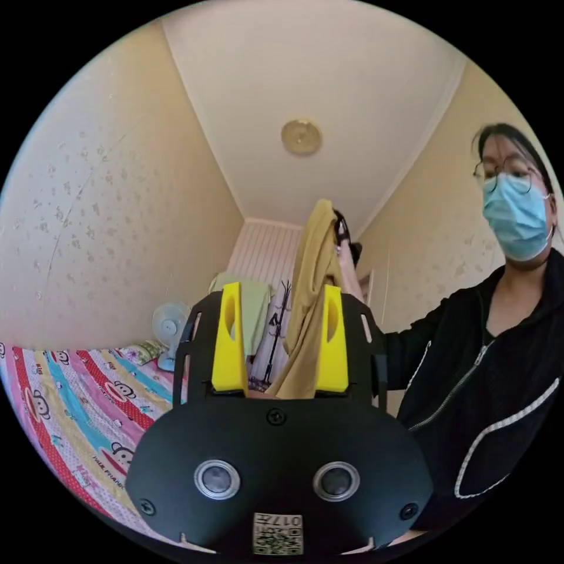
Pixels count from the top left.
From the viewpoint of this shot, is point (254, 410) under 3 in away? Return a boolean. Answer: true
